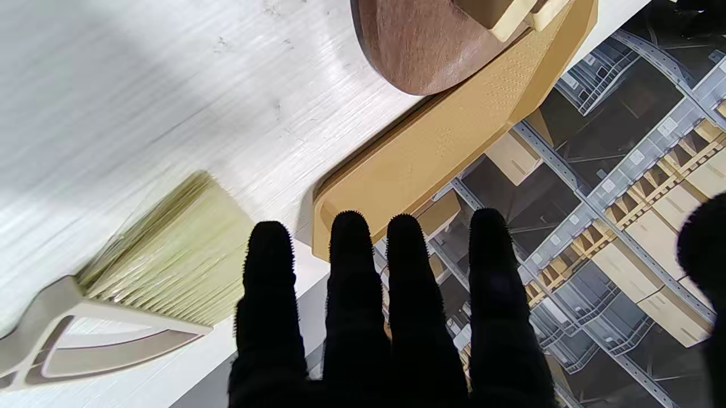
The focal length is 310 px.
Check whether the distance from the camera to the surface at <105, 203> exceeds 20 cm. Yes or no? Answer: No.
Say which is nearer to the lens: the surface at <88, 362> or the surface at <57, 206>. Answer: The surface at <57, 206>.
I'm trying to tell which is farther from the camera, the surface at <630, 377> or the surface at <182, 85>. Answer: The surface at <630, 377>.
